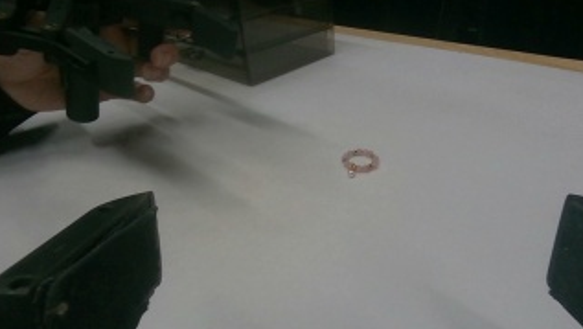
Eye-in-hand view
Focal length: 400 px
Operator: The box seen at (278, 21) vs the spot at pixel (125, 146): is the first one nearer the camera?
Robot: no
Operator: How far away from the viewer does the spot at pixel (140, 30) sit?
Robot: 30.8 centimetres
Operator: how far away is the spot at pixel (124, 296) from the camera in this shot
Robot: 7.9 centimetres
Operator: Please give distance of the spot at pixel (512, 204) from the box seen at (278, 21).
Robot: 31.0 centimetres
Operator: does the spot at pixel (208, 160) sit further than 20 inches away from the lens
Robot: no
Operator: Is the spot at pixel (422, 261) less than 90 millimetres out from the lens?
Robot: no
